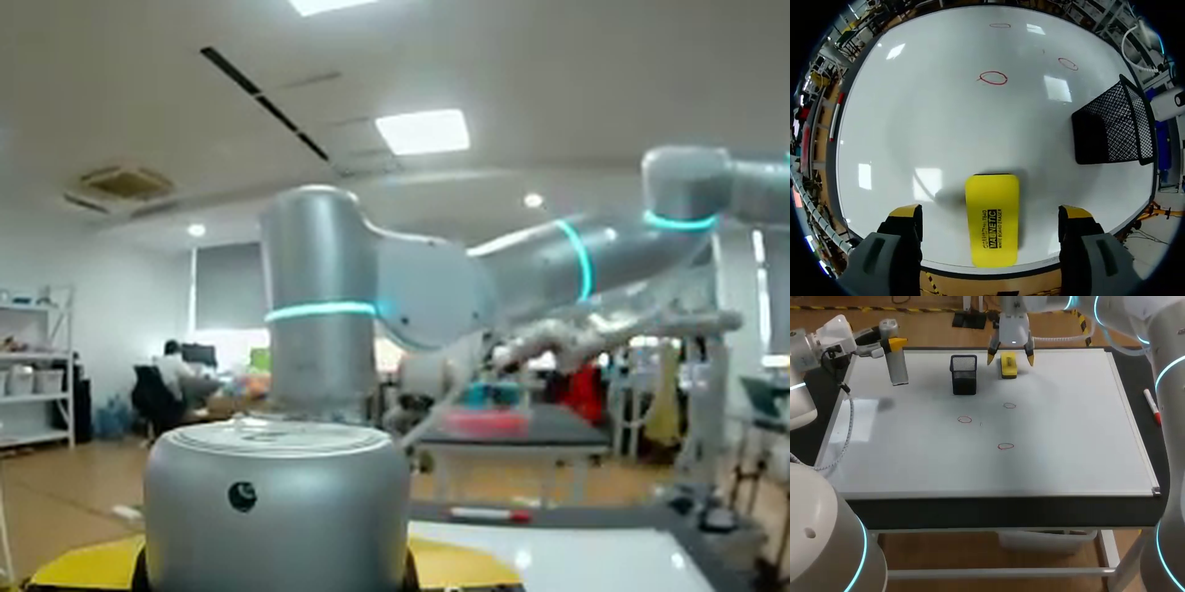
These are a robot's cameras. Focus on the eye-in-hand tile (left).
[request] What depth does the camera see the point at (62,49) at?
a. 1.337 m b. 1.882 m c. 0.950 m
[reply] b
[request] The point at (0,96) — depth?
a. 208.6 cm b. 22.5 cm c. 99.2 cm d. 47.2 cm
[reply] a
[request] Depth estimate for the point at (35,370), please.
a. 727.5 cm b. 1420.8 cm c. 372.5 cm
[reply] c
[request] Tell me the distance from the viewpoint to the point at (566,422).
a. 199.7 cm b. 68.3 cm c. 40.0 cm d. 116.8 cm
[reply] a
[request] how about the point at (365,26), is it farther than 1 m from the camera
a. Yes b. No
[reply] a
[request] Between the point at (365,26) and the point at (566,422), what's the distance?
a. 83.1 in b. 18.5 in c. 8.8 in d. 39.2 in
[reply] a
